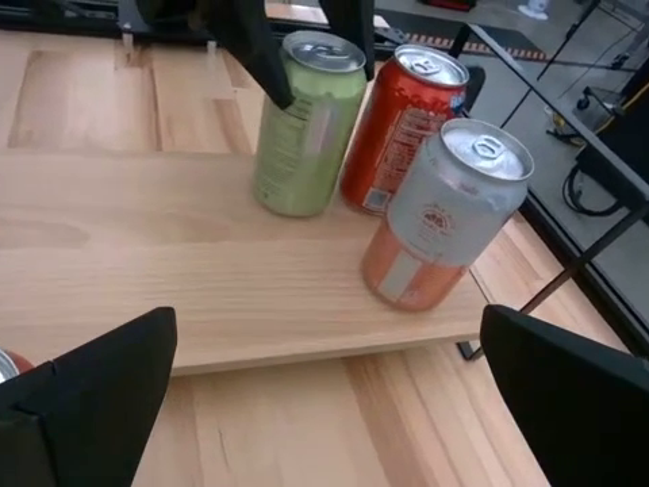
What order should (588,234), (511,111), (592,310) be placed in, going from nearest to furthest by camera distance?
(592,310) < (588,234) < (511,111)

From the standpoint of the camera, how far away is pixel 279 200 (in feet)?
1.126

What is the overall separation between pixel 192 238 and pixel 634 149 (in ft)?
7.914

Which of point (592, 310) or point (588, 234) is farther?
point (588, 234)

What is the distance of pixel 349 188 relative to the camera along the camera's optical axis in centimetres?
37.4

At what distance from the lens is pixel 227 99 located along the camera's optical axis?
0.527 m

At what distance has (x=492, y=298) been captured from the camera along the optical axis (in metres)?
0.418

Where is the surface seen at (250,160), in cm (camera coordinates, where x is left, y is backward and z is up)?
(6.7, -39.1, 7.5)

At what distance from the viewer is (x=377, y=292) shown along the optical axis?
31.9 centimetres

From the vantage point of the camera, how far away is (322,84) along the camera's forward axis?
0.897 ft

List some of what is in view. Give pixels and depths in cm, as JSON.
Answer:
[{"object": "pale green can", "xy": [303, 129], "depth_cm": 29.1}, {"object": "red can", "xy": [406, 122], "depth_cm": 31.1}, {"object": "light-wood shelf", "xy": [107, 257], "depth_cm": 28.6}, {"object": "silver-and-peach can", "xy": [438, 215], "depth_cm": 25.7}]

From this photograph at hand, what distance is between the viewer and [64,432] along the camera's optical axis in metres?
0.061

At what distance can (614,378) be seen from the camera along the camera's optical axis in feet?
0.234

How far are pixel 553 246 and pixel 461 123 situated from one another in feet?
0.929

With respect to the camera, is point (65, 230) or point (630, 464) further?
point (65, 230)

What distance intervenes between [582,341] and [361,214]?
0.299m

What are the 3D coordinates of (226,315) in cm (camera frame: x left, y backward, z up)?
(6.4, -28.2, -4.7)

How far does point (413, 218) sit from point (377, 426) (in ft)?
0.479
